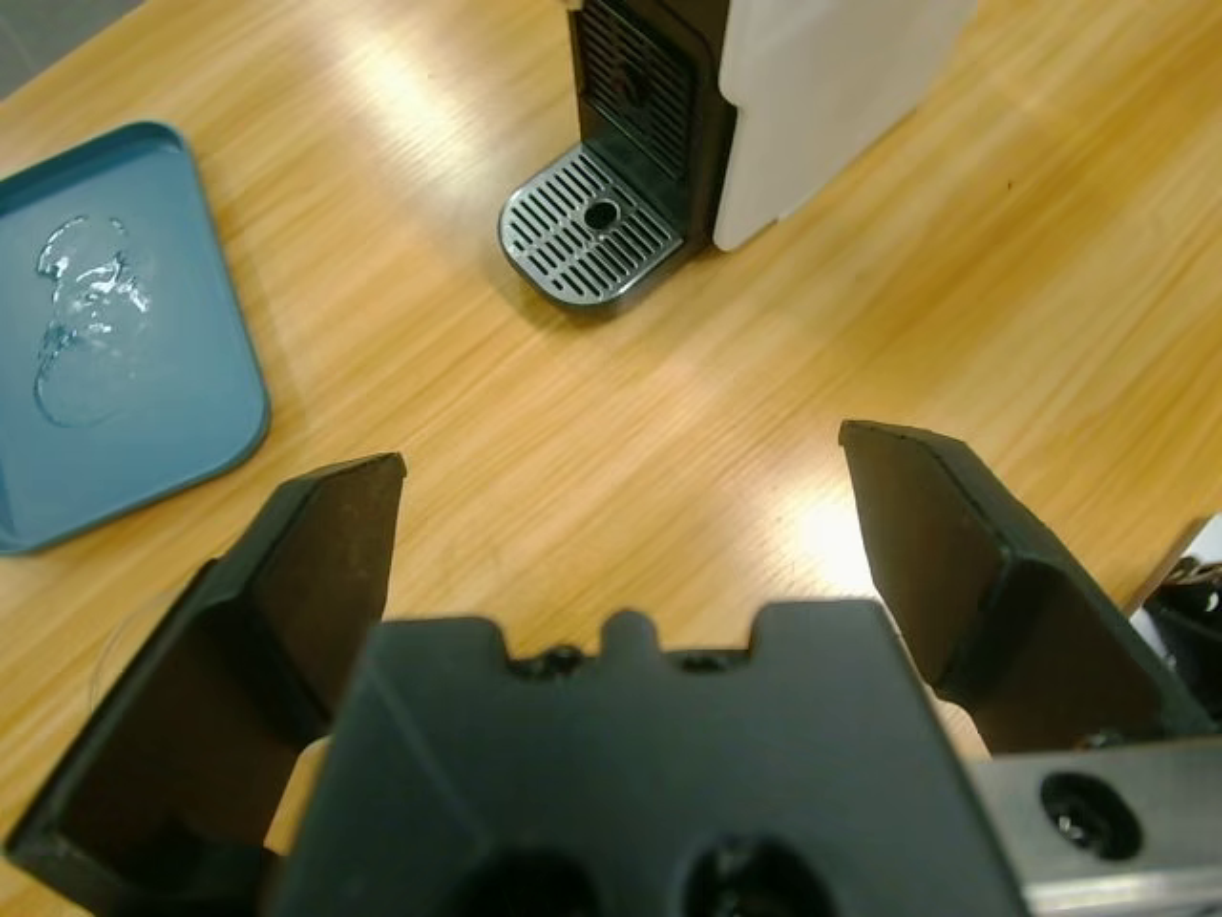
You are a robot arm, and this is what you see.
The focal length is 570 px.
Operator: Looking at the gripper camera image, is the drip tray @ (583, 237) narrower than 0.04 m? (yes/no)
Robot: no
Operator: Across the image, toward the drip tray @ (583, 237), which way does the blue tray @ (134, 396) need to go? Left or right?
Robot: right
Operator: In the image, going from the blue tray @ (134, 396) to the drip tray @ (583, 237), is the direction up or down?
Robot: up
